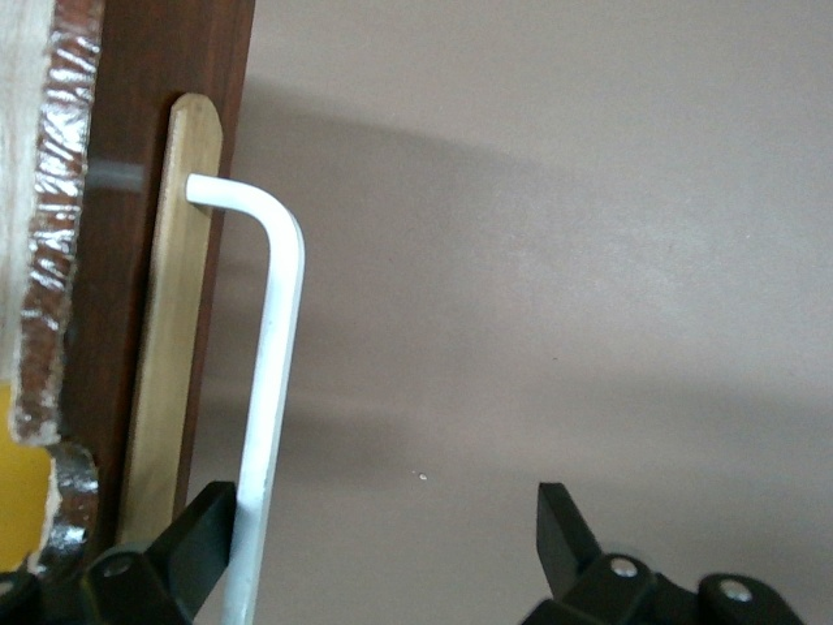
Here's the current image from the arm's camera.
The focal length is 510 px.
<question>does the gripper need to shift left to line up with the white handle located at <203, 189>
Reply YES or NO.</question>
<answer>YES.</answer>
